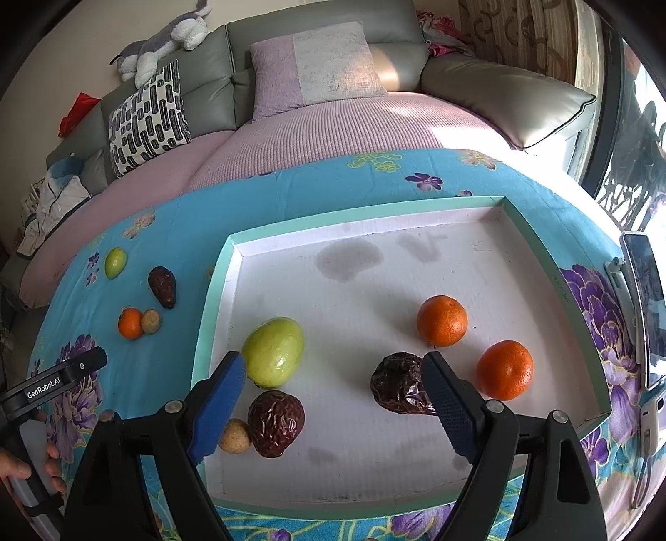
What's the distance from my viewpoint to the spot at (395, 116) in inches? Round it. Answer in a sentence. The spot at (395, 116) sits 17in from the camera.
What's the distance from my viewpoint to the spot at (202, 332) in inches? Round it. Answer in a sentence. The spot at (202, 332) sits 7in from the camera.
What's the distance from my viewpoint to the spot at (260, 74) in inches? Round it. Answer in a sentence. The spot at (260, 74) sits 23in from the camera.
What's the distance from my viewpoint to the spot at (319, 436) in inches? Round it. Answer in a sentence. The spot at (319, 436) sits 6in from the camera.
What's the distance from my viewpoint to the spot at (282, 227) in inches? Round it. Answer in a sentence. The spot at (282, 227) sits 9in from the camera.
